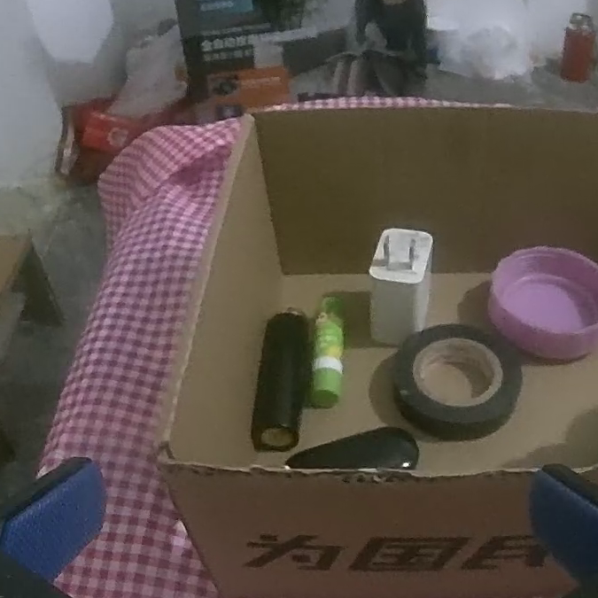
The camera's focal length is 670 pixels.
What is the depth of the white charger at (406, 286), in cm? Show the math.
Real span ≈ 2.9 cm
Opposite edges: (370, 285), (430, 288)
Apparent span = √((430 - 370)² + (288 - 285)²) = 60 px
Distance from the camera = focal length · real span / apparent span = 670 · 2.9 / 60 = 32.4 cm
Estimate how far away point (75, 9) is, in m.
1.32
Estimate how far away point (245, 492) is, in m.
0.19
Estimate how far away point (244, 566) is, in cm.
22.7
